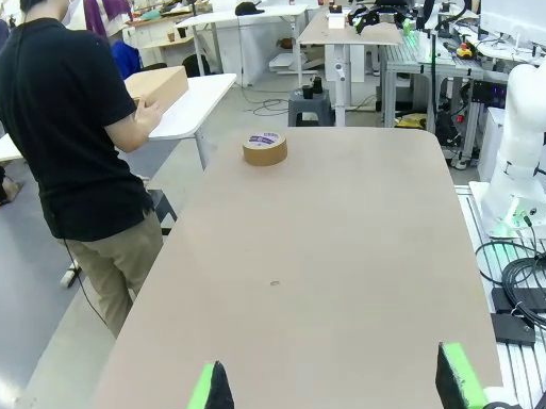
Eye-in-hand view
Query: How wide does the tape roll at x=266, y=147 measure? A rough figure will do. Use a full sentence.
Result: The real width of the tape roll at x=266, y=147 is roughly 104 millimeters.
Query: Please identify which of the tape roll at x=266, y=147 and the box at x=164, y=84 is nearest the camera. Use a full sentence.
Result: For the tape roll at x=266, y=147 versus the box at x=164, y=84, closer to the camera is the tape roll.
